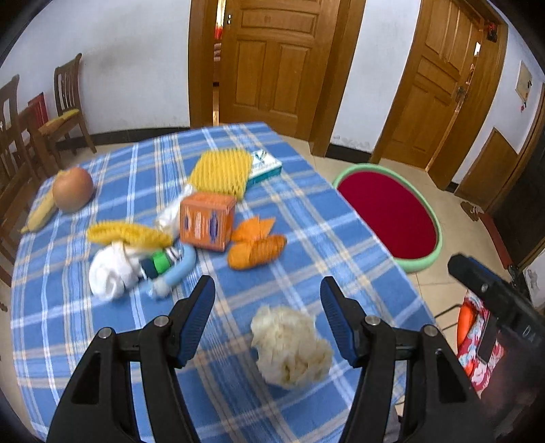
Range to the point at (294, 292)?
Looks like 20.0 cm.
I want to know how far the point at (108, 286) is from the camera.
Around 13.6 cm.
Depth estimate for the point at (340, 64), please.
90.9 cm or so.
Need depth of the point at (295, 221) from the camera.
I'd say 26.1 cm.
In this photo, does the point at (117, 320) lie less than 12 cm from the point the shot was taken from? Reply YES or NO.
NO
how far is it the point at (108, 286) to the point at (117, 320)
roughly 4.4 cm
